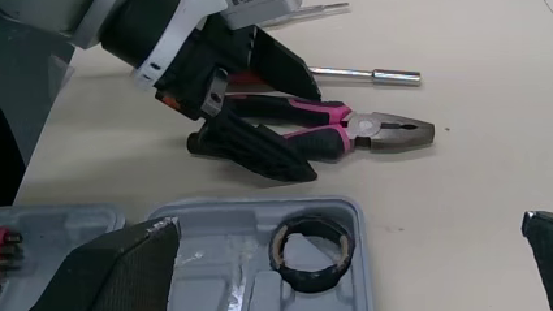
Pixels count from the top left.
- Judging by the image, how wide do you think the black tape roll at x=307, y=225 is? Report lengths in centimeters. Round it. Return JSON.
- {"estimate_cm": 4}
